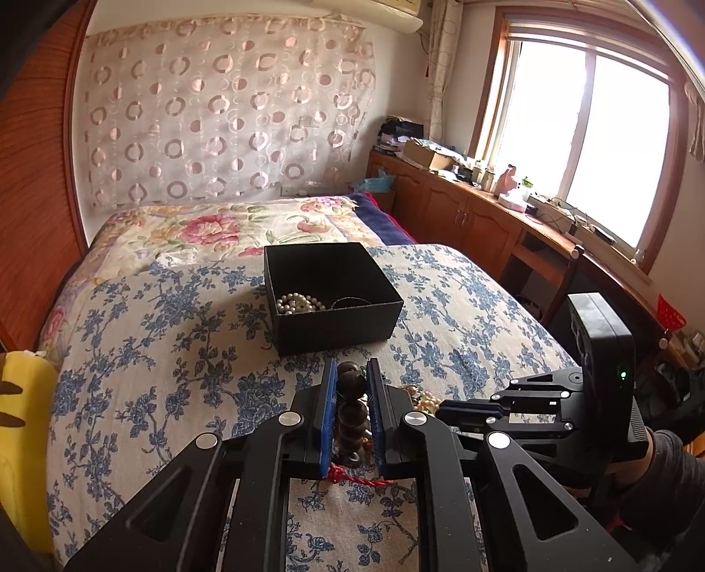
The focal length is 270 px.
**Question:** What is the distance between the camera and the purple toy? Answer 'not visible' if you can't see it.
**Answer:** not visible

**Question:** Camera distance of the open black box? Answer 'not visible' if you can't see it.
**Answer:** 10.2 in.

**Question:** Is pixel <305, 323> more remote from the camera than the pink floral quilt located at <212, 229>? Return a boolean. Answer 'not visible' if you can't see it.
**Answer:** False

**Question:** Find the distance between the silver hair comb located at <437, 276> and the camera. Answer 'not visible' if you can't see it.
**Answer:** not visible

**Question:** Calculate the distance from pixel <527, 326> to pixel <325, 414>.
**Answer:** That's roughly 16.4 in.

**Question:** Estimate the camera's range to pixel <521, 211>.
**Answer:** Looks like 50.2 in.

